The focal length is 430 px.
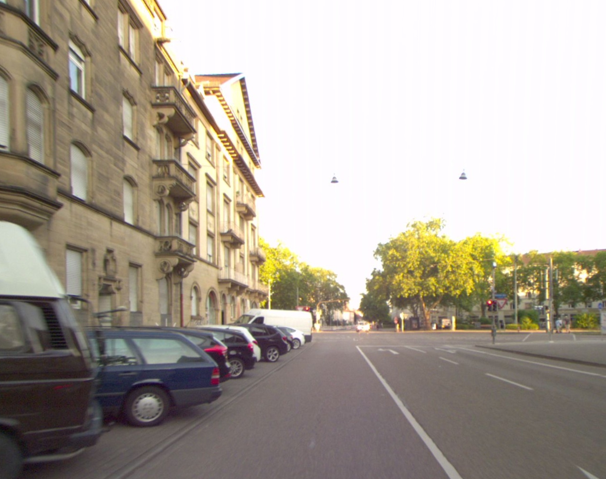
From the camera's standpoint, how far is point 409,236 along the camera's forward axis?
76881 millimetres

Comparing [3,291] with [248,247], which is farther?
[248,247]

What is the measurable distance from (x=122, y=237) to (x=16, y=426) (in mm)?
16092

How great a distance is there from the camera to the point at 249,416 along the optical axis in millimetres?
7633

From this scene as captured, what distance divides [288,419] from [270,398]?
232cm

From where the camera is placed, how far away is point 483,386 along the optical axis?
385 inches

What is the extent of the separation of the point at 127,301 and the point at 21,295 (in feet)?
51.1

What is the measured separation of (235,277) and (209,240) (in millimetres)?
3763

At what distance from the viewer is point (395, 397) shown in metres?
8.78

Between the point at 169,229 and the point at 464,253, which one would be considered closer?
the point at 169,229

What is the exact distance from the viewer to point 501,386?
955cm

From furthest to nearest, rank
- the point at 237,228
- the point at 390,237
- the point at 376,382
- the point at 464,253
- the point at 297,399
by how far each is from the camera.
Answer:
the point at 390,237, the point at 464,253, the point at 237,228, the point at 376,382, the point at 297,399

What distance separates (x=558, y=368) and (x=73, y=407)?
48.3 feet

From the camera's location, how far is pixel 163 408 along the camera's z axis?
20.9 feet

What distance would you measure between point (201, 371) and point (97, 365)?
2.82 m

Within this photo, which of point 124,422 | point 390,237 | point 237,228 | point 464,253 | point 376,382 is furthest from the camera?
point 390,237

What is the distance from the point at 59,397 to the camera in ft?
12.5

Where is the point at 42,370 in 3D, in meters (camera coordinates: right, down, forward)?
(-2.26, 1.15, 3.86)

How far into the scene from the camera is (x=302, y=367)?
16.6 meters

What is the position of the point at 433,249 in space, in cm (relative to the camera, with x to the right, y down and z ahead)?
(2253, 167, 7365)

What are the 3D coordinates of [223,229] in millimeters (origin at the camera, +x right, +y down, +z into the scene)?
(-5876, -575, 34307)

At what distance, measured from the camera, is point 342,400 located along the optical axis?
8728 mm
